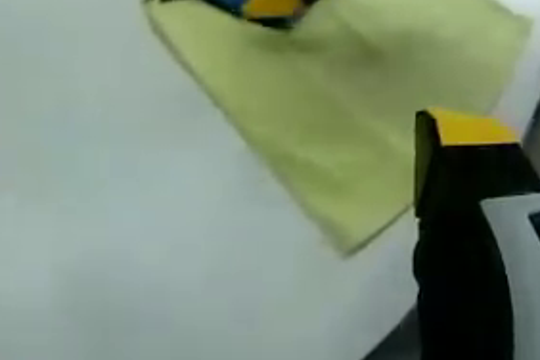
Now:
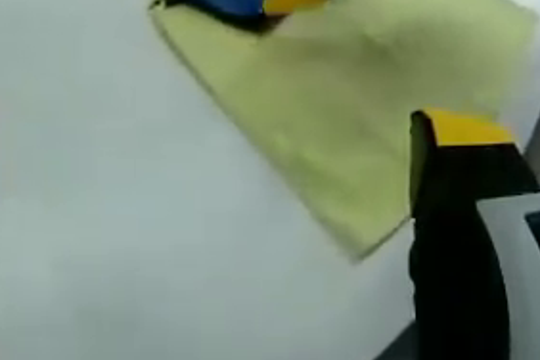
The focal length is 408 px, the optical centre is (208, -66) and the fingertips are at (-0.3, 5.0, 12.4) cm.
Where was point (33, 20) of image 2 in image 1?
[27, 14]
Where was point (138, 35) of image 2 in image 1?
[132, 31]
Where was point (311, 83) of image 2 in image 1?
[302, 82]
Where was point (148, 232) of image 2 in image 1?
[137, 225]
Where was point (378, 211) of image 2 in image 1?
[368, 208]
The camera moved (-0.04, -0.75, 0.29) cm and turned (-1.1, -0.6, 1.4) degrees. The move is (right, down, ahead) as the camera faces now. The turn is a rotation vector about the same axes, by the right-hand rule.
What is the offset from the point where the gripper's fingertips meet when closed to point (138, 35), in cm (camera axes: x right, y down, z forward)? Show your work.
In image 1: (132, 31)
Lens distortion: small
Without the rotation = (132, 31) rotated by (1.1, 0.6, -1.4) degrees = (139, 24)
Disparity in y = 24 - 35 = -11 px
Pixels from centre = 24 - (-66) = 90 px
Depth = (focal length × move down - pixels from centre × move ahead) / disparity = (408 × (-0.75) - 90 × 0.29) / (-11) = (-306 - 26.1) / (-11) = -332.1 / (-11) = 30.2 cm
Right of the camera ≈ -5.3 cm
Down from the camera ≈ 7.7 cm
From the fingertips = (right, down, depth) - fingertips = (-5.3, 7.7, 30.2) - (-0.3, 5.0, 12.4) = (-5.0, 2.7, 17.8) cm
Would closing now pinch that exact spot? no
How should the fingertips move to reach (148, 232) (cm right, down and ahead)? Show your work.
In image 1: (137, 225)
Lens distortion: too large to triangulate
Depth ≈ 16.5 cm
Right of the camera ≈ -3.1 cm
Down from the camera ≈ 15.2 cm
From the fingertips = (right, down, depth) - fingertips = (-3.1, 15.2, 16.5) - (-0.3, 5.0, 12.4) = (-2.8, 10.2, 4.1) cm
Would closing now pinch that exact spot? no
